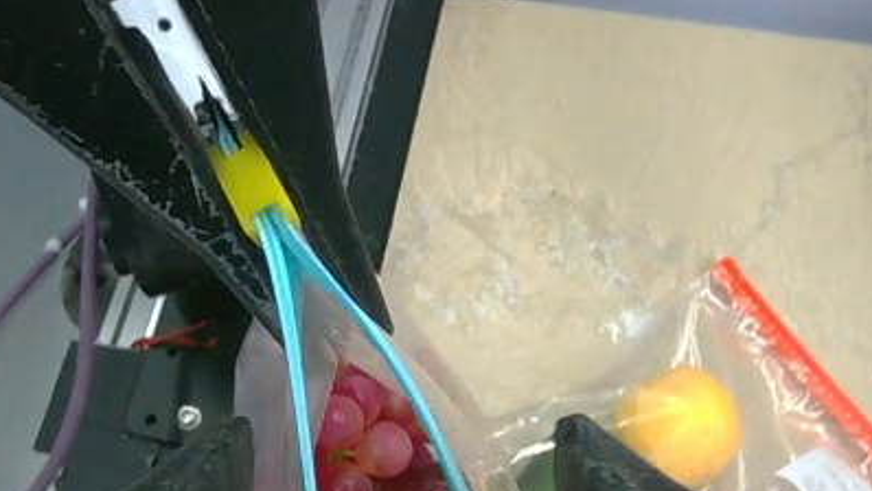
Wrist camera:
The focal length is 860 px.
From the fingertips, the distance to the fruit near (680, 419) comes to 29.4 centimeters.
